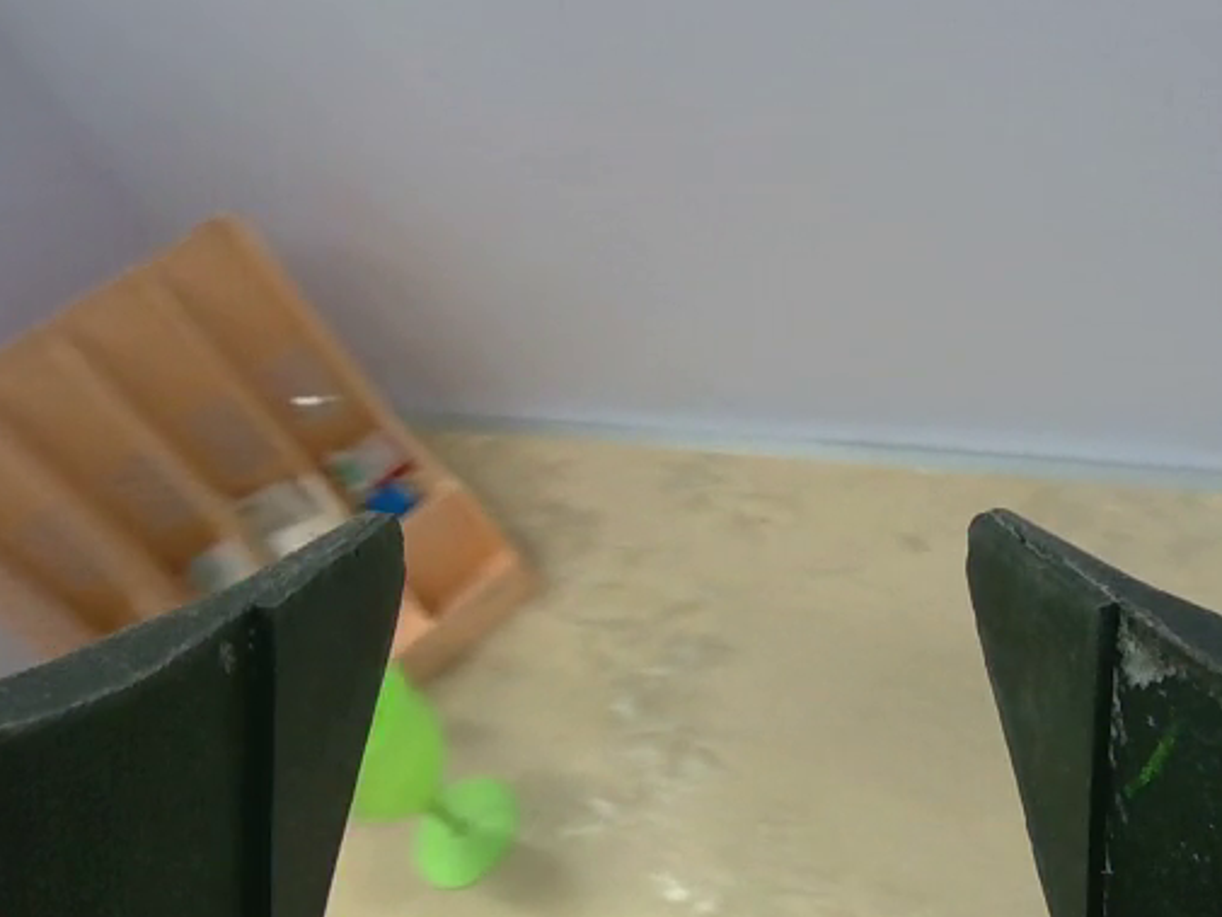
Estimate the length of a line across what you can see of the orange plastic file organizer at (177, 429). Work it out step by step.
True size ~ 33.3 cm
Edge pixels: (41, 648), (363, 378)
Size in pixels = sqrt((363 - 41)**2 + (648 - 378)**2) = 420 px
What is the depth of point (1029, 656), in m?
0.12
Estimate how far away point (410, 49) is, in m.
0.67
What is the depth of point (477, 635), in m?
0.75
